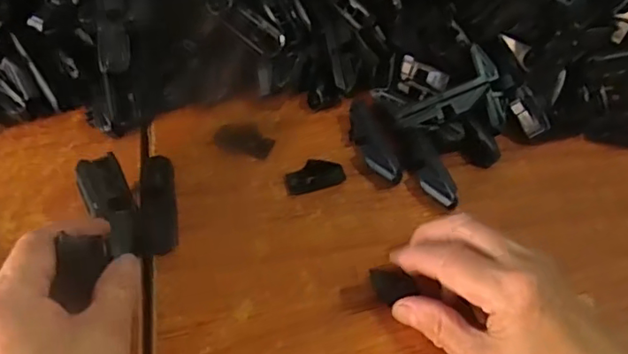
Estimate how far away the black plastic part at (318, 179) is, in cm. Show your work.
Endpoints: (284, 182), (342, 167)
True span ≈ 4.2 cm
Span in pixels = √((342 - 284)² + (182 - 167)²) = 60 px
Focal length ≈ 560 px
Distance = focal length × true span / span in pixels = 560 × 4.2 / 60 = 39.2 cm
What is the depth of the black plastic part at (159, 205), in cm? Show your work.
Endpoints: (154, 156), (162, 255)
True span ≈ 6.7 cm
Span in pixels = √((162 - 154)² + (255 - 156)²) = 99 px
Distance = focal length × true span / span in pixels = 560 × 6.7 / 99 = 37.9 cm
